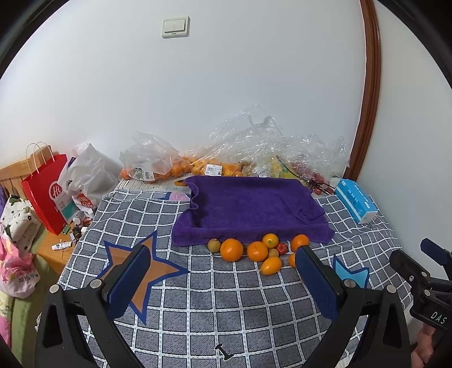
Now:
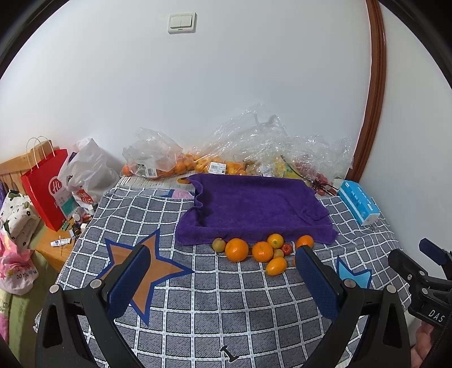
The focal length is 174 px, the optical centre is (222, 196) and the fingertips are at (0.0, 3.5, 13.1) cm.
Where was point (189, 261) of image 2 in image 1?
[185, 261]
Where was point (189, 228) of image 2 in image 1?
[185, 229]
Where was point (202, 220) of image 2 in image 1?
[198, 221]
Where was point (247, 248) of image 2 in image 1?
[242, 248]
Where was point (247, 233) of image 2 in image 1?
[243, 234]
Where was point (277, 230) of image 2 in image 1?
[272, 230]
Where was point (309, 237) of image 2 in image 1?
[305, 236]
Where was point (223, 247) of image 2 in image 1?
[218, 247]
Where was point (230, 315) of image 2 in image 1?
[225, 314]
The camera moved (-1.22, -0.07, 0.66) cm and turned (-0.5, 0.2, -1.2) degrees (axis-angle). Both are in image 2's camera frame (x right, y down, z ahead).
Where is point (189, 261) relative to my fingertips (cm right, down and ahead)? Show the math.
Same point in image 1: (185, 261)
Lens distortion: small
Without the rotation = (185, 261) rotated by (0.5, -0.2, 1.2) degrees = (183, 259)
Shift in x = 183 - 189 = -6 px, too small to triangulate
Depth by eye ≈ 29.8 cm
Right of the camera ≈ -6.1 cm
Down from the camera ≈ 11.7 cm
Offset = (right, down, depth) - fingertips = (-6.1, 11.7, 29.8) - (0.0, 3.5, 13.1) = (-6.1, 8.2, 16.7) cm
Would the fingertips close on that exact spot? no
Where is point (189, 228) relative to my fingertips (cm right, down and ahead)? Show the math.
Same point in image 1: (185, 229)
Lens distortion: small
Without the rotation = (185, 229) rotated by (0.5, -0.2, 1.2) degrees = (184, 227)
Shift in x = 184 - 189 = -5 px, too small to triangulate
Depth by eye ≈ 31.9 cm
Right of the camera ≈ -6.2 cm
Down from the camera ≈ 5.8 cm
Offset = (right, down, depth) - fingertips = (-6.2, 5.8, 31.9) - (0.0, 3.5, 13.1) = (-6.2, 2.3, 18.8) cm
Would the fingertips close on that exact spot? no
